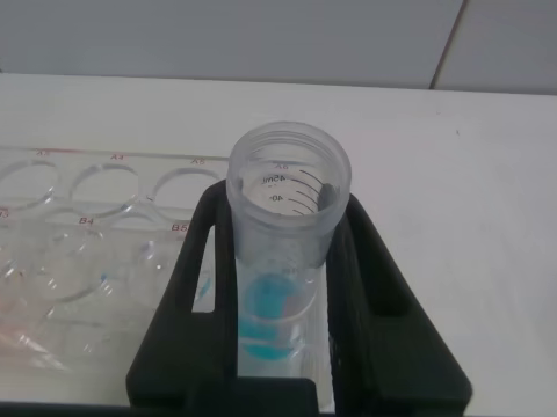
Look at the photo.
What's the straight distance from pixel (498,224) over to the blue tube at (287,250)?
7.5 inches.
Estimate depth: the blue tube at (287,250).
4.2 inches.
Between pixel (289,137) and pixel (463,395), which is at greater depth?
Pixel (289,137).
